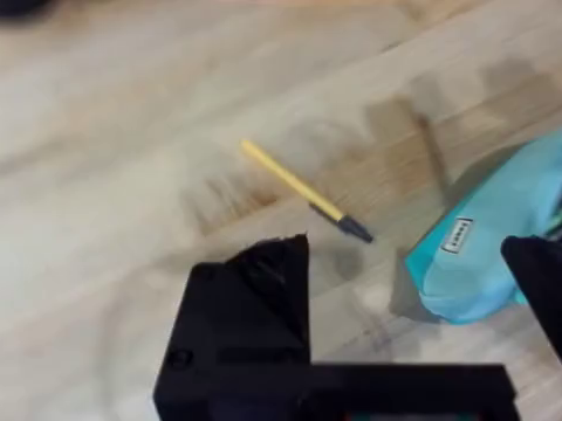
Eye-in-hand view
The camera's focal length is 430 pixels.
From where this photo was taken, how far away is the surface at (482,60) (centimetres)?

42.4 cm

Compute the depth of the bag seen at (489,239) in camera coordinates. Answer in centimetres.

31.2 cm

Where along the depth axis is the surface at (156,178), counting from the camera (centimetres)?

38.1 cm

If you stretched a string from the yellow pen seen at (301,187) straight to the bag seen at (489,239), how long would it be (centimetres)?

16.0 cm

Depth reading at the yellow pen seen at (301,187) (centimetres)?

37.8 cm

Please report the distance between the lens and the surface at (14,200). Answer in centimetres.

37.1 cm

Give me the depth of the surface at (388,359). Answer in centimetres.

36.2 cm

